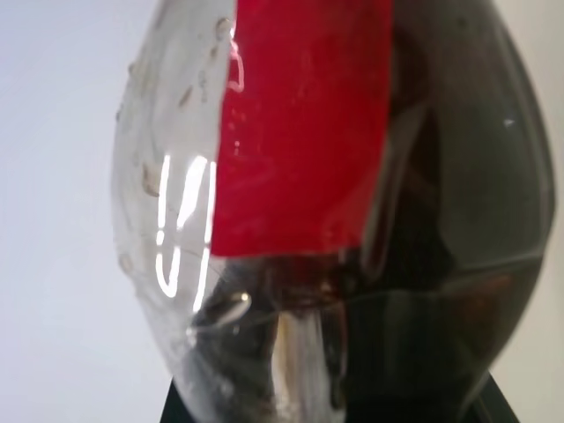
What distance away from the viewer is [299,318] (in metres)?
0.075

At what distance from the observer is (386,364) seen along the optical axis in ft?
0.228

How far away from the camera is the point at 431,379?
68 millimetres

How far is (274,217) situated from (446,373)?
0.089 meters

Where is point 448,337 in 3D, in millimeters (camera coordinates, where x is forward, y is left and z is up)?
(80, -39, -29)

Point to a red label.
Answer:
(300, 124)

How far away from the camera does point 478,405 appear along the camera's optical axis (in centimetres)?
6.2

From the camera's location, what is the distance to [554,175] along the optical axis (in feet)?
0.547

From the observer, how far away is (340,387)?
7.0cm

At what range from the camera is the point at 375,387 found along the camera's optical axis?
2.67 inches

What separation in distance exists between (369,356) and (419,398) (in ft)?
0.038

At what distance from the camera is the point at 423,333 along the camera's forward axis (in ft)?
0.246

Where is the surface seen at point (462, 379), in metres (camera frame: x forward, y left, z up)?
(0.068, -0.036, -0.033)
